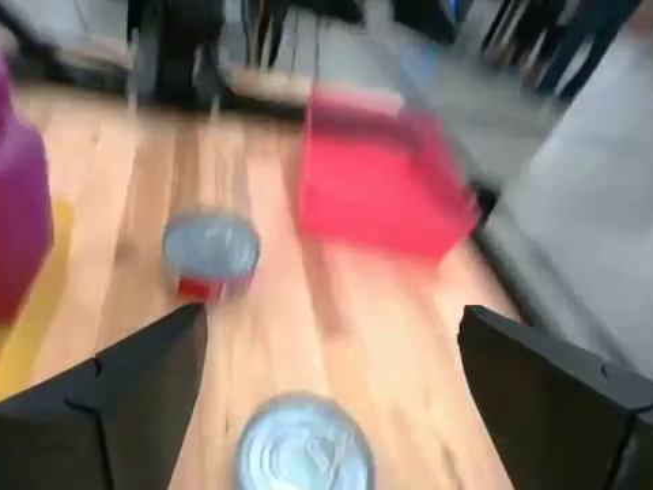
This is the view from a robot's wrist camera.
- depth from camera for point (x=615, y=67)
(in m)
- about 5.69 meters
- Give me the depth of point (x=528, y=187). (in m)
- about 2.83 meters
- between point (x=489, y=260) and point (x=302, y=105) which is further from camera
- point (x=302, y=105)
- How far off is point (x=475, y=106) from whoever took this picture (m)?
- about 3.68 meters
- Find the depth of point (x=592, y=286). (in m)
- about 2.22 meters
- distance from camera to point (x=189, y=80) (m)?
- about 0.59 meters
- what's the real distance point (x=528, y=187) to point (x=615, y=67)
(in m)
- about 4.09 meters
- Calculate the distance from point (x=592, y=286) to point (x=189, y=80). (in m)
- about 2.23 meters
